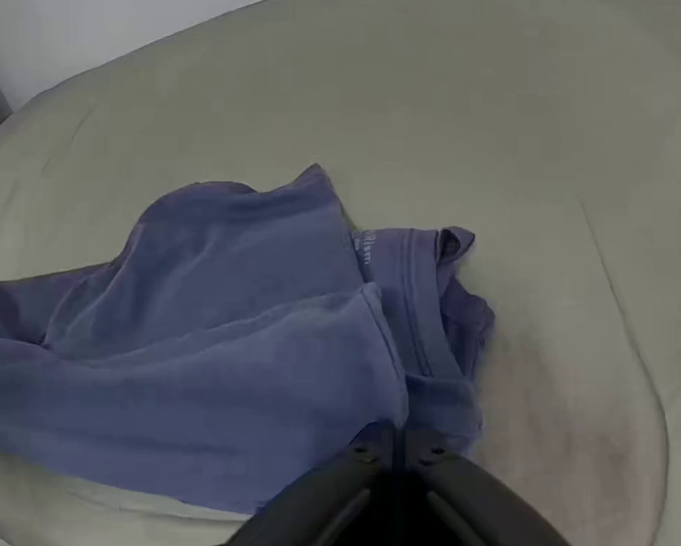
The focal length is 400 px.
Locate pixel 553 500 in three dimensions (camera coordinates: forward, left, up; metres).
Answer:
(0.133, -0.084, -0.096)

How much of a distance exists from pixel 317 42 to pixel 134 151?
27.8cm

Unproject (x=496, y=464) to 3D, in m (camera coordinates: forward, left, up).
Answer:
(0.148, -0.062, -0.081)

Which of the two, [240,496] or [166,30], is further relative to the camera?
[166,30]

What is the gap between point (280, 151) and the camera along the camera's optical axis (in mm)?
322

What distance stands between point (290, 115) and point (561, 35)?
31.3cm

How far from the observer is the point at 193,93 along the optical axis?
0.479m

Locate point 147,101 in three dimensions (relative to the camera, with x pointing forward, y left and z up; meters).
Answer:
(0.523, 0.295, 0.245)

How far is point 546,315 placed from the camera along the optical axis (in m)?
0.180

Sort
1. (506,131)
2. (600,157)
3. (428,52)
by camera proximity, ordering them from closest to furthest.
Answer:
(600,157), (506,131), (428,52)

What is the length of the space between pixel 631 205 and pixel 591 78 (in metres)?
0.166

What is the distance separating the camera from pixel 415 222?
0.783ft

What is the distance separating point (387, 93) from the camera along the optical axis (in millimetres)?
341

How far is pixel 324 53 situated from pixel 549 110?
11.53 inches

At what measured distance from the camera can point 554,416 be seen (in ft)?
0.502

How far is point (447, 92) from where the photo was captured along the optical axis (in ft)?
1.043

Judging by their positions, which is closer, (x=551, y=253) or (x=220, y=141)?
(x=551, y=253)

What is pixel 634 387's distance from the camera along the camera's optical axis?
14.5 cm

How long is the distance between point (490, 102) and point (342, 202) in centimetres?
15.6

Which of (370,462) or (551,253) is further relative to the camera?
(551,253)

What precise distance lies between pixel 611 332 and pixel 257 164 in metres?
0.279

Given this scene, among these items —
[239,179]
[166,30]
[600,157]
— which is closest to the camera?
[600,157]

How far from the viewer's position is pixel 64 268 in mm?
312
